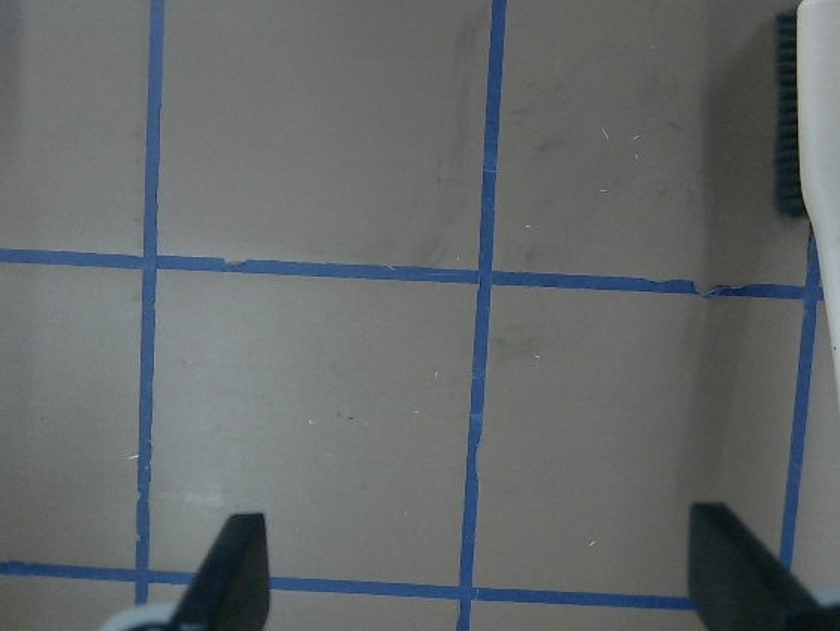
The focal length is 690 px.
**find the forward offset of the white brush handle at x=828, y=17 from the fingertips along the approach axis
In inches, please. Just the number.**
12.0

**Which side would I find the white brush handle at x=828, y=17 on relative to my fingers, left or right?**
right

